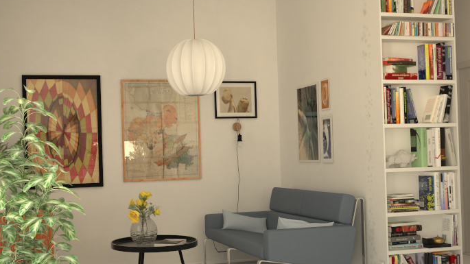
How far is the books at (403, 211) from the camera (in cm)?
498.9
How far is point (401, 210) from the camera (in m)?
4.978
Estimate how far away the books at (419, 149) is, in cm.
506.0
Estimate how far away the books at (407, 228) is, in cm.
500.6
